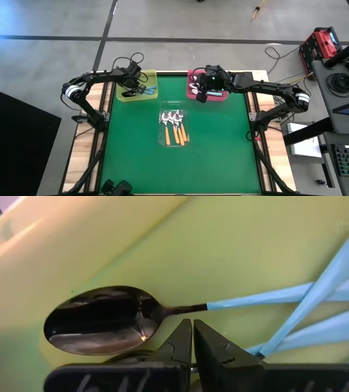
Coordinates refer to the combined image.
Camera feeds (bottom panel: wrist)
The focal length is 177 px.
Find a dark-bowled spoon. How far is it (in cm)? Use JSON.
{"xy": [103, 320], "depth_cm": 10.5}
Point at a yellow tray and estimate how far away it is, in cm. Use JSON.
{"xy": [218, 245], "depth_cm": 11.4}
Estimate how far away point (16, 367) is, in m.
0.123
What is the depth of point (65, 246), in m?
0.115
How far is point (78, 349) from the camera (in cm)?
10.6
